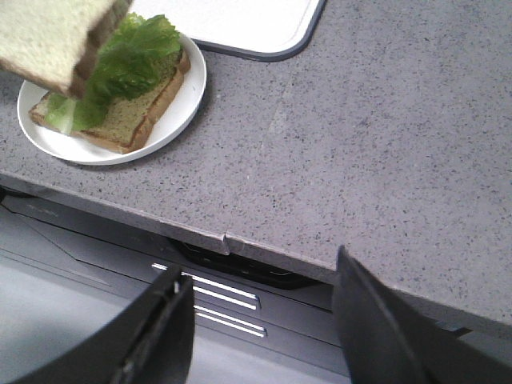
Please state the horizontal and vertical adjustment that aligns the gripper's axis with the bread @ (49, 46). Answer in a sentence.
Shift 6.7 inches left and 2.4 inches up.
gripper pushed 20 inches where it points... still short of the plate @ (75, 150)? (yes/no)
No
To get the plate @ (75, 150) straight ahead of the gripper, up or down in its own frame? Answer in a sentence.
Move down.
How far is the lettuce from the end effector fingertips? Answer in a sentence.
The lettuce is 12.1 inches away.
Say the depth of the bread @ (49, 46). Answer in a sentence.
It's roughly 12.8 inches from the lens.
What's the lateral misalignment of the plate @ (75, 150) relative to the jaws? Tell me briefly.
Roughly 6.7 inches left.
